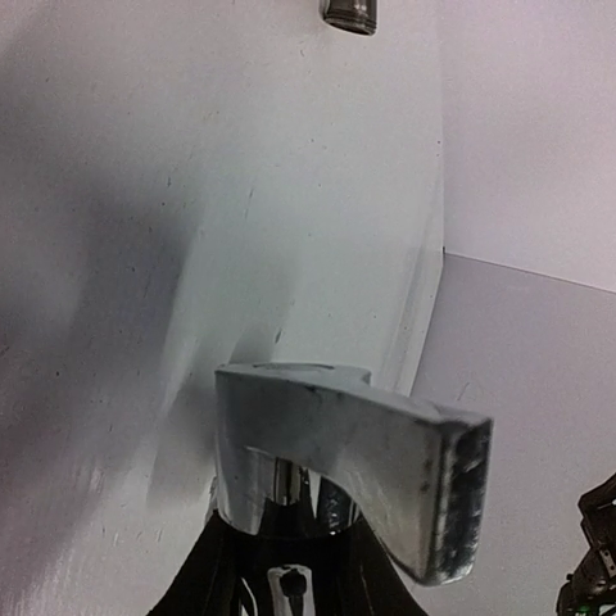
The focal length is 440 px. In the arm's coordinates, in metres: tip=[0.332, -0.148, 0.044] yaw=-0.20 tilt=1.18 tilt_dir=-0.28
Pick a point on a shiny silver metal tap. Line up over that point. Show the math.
Shiny silver metal tap: at (353, 443)
Going straight down, the gripper lands at: (144, 461)
Error right in the image ≈ -0.006 m (as if seen from straight overhead; perspective puts the point's pixel right of the landing spot)
Error up in the image ≈ 0.042 m
Image right, in the arm's axes = (cos(yaw), sin(yaw)) = (cos(-0.20), sin(-0.20)) = (0.980, -0.199)
Image up, in the arm's axes = (-sin(yaw), cos(yaw)) = (0.199, 0.980)
Move = error right · image right + error up · image up = -0.006 · (0.980, -0.199) + 0.042 · (0.199, 0.980) = (0.002, 0.042) m
New position = tip + move = (0.332, -0.148) + (0.002, 0.042) = (0.334, -0.106) m
Distance to move = √(0.002² + 0.042²) = 0.042 m
Lined up already (within 0.02 m)? 0.042 ≥ 0.02, so no
